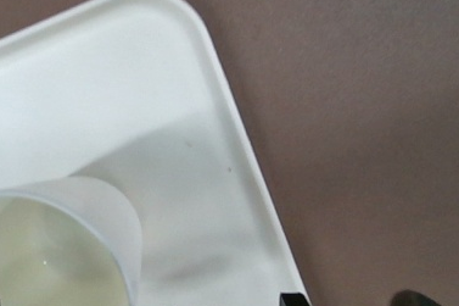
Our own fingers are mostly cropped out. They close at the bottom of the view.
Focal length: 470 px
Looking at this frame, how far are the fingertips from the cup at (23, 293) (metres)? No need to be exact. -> 0.06
